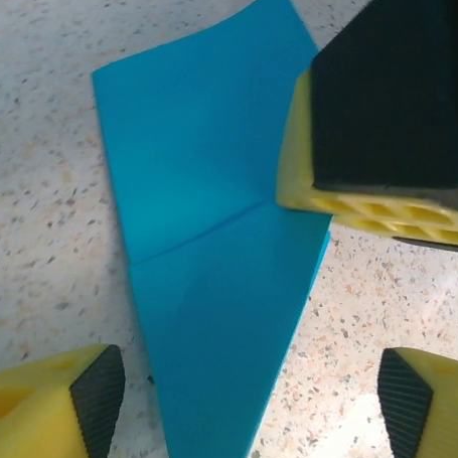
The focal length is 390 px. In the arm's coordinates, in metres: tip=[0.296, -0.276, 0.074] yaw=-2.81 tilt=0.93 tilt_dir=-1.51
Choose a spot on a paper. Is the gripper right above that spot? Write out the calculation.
Paper: at (192, 109)
Where the gripper would land: (209, 372)
Offset right in the image: about -0.010 m
Offset up in the image: about 0.116 m
Image right, in the arm's axes = (cos(yaw), sin(yaw)) = (cos(-2.81), sin(-2.81)) = (-0.946, -0.326)
Image up, in the arm's axes = (-sin(yaw), cos(yaw)) = (0.326, -0.946)
Move = offset right * image right + offset up * image up = -0.010 * (-0.946, -0.326) + 0.116 * (0.326, -0.946) = (0.047, -0.106) m
New position = tip + move = (0.296, -0.276) + (0.047, -0.106) = (0.343, -0.382) m
Length of the move = sqrt(0.047^2 + (-0.106)^2) = 0.116 m
Lined up (within 0.02 m)? 0.116 >= 0.02, so no
